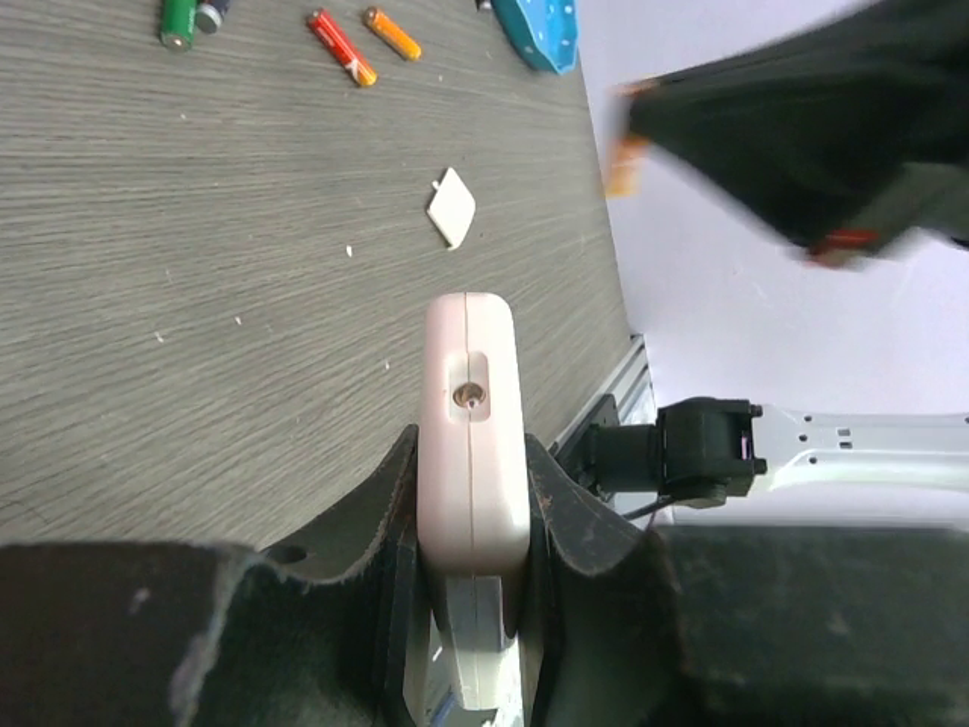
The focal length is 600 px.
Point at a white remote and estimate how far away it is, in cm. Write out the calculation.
Location: (473, 473)
Edges: (418, 502), (527, 502)
Apparent span = 527 - 418 = 109 px
Actual span ≈ 1.6 cm
Depth = focal length * actual span / apparent span = 600 * 1.6 / 109 = 8.8 cm
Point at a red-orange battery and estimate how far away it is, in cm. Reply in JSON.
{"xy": [321, 21], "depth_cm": 28.3}
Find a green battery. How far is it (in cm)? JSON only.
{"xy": [179, 38], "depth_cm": 21.4}
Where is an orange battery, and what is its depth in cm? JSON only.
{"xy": [379, 21], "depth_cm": 32.6}
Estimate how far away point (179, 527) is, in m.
0.202
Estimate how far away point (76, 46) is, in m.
0.188
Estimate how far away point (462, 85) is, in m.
0.424
